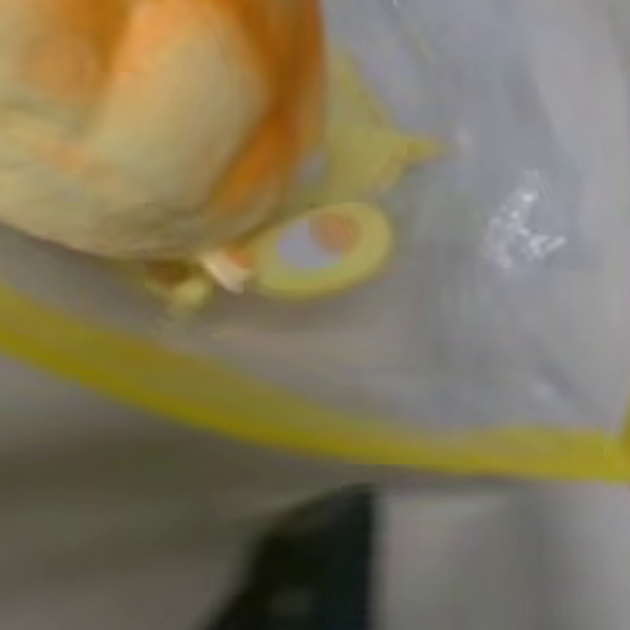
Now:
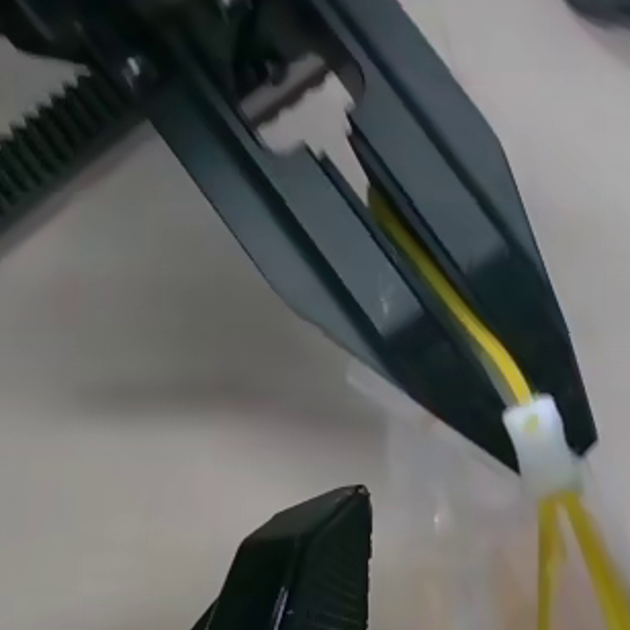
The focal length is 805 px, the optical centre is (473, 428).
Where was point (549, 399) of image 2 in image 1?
moved
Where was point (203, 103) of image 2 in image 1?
moved
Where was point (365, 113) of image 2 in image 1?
moved
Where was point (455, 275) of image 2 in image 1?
moved
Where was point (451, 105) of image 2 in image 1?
moved
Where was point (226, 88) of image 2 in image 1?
moved
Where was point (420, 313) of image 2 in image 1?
moved
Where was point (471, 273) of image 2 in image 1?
moved
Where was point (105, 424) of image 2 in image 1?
out of view
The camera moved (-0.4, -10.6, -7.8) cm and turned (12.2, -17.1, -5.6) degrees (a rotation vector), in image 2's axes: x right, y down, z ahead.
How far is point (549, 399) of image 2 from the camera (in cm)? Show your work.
Match in image 1: it moved, so can't triangulate
Estimated depth ≈ 10.3 cm
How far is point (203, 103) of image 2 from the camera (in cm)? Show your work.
Match in image 1: it moved, so can't triangulate
Estimated depth ≈ 11.1 cm
